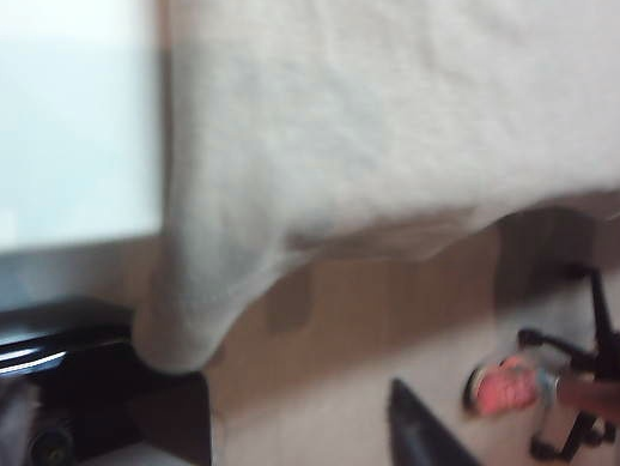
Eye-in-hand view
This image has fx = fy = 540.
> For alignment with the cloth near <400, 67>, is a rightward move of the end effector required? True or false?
True.
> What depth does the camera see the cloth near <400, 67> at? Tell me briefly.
Depth: 143 mm.
